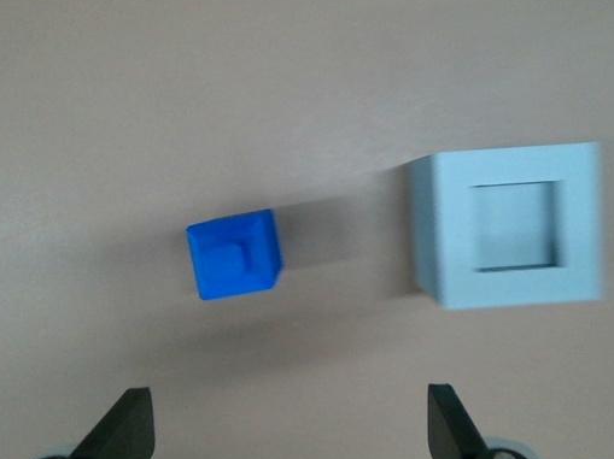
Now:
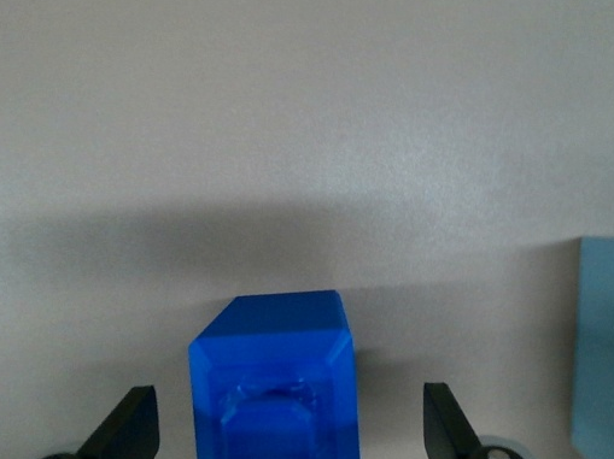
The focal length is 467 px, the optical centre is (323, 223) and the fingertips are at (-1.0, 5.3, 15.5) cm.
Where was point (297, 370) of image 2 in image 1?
[237, 232]
